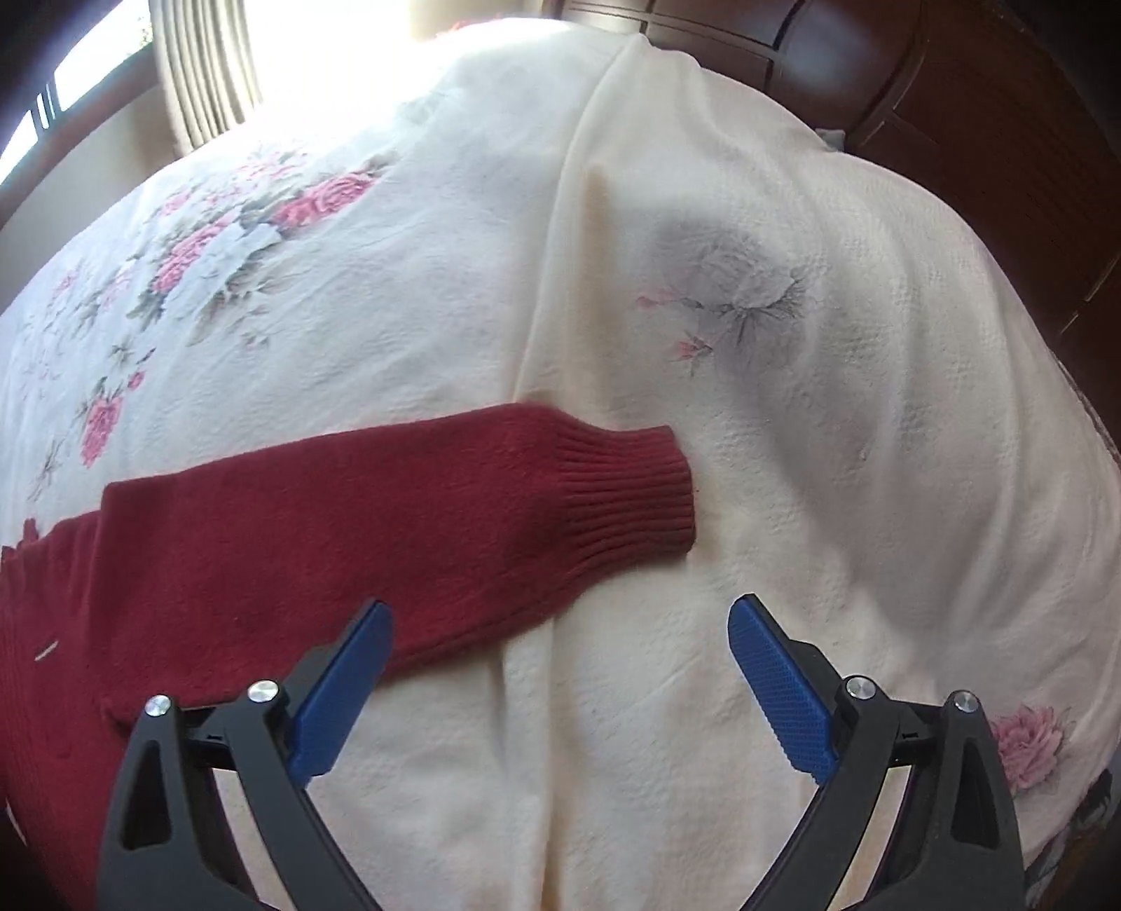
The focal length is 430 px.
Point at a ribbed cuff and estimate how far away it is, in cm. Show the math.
Position in the image: (624, 482)
Edges: (620, 431), (633, 564)
Apparent size = √((633 - 620)² + (564 - 431)²) = 134 px
Real size ≈ 6.5 cm
Depth = focal length × real size / apparent size = 430 × 6.5 / 134 = 20.9 cm
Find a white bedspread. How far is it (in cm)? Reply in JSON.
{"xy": [593, 225], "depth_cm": 23.0}
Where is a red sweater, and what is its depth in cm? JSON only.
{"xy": [200, 580], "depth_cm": 16.5}
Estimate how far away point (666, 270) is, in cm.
21.5
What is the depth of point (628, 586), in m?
0.181
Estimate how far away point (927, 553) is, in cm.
16.3
